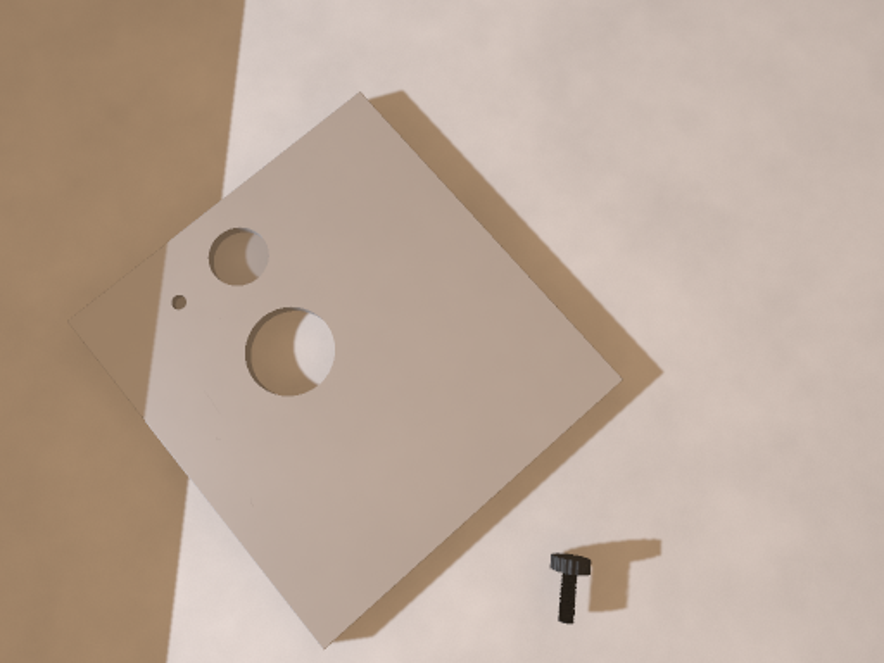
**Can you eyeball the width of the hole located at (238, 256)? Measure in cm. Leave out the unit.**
3.2

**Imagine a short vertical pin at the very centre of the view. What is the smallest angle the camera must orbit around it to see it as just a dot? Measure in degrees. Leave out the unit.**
10

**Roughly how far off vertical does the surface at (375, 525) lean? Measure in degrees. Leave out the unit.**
90

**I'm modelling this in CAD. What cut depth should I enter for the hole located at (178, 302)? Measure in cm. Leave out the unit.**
0.5

